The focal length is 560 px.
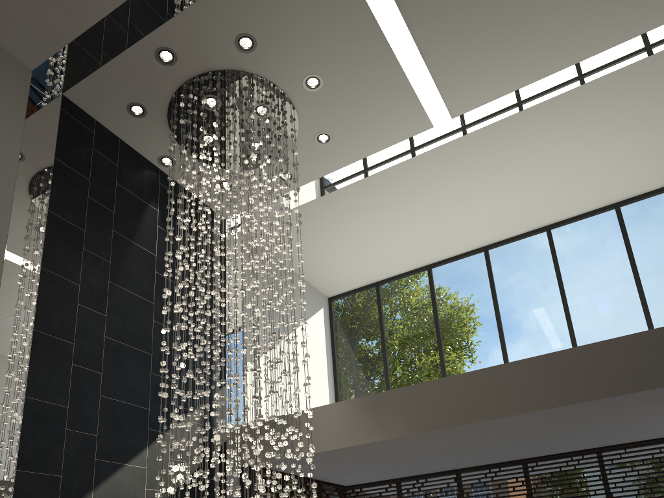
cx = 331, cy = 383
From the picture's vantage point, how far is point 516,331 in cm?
757

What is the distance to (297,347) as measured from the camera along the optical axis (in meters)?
8.03

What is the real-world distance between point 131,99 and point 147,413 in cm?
298

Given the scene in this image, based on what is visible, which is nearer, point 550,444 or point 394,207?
point 550,444

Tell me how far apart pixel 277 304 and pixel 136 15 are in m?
2.59

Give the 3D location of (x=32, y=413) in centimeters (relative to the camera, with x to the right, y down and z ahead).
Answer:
(-227, 23, 423)

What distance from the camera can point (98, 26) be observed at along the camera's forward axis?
4604 mm

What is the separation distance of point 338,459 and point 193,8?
4.44 m

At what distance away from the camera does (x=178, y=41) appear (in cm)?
477

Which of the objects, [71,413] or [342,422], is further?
[342,422]

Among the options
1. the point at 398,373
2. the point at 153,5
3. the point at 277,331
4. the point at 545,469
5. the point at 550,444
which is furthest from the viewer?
the point at 398,373

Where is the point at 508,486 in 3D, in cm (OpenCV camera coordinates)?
(222, 130, 702)

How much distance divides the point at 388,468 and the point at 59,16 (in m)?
5.57

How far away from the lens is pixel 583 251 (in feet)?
24.3

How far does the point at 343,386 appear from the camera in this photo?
8709 millimetres

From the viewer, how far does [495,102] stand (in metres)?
5.61

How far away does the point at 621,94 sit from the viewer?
18.5ft

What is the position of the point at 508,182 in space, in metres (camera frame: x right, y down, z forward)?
(2.15, -2.44, 6.80)

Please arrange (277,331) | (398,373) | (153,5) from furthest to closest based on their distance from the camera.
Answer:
(398,373)
(277,331)
(153,5)

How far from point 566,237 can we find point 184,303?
5.44 meters

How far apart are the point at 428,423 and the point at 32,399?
3405 mm

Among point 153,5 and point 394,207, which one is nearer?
point 153,5

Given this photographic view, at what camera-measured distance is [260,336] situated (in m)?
7.23
